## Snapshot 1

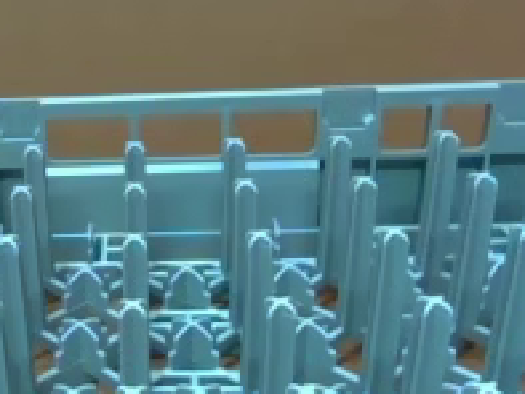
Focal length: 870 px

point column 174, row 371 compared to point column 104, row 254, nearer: point column 174, row 371
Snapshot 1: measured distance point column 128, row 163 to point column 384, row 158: 14.3 centimetres
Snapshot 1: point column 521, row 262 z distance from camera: 40.7 centimetres
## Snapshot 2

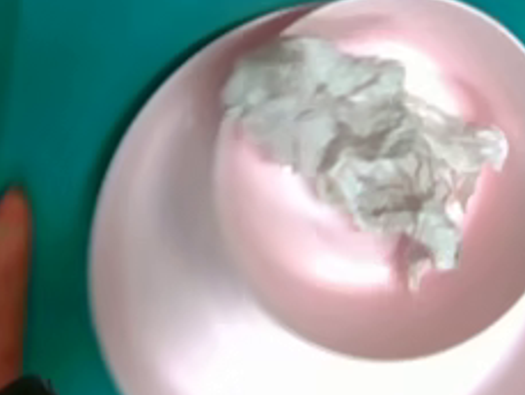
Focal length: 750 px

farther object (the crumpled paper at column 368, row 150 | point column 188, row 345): point column 188, row 345
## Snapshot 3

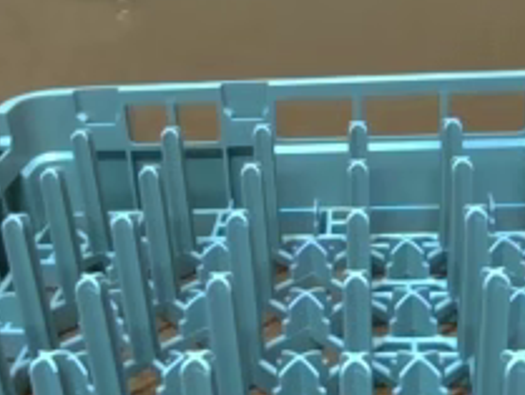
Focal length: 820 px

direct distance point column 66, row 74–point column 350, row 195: 24.0 centimetres
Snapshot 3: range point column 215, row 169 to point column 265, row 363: 16.2 centimetres
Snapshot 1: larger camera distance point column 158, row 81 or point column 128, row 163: point column 158, row 81
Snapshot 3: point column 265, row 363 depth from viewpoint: 38.5 centimetres
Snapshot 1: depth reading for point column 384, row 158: 51.8 centimetres
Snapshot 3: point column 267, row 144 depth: 49.3 centimetres
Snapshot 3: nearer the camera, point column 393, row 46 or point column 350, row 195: point column 350, row 195
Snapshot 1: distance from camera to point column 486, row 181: 43.5 centimetres
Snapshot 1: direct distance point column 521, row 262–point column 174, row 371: 15.6 centimetres
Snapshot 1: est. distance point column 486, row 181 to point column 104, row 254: 20.2 centimetres
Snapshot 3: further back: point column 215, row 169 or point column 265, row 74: point column 265, row 74
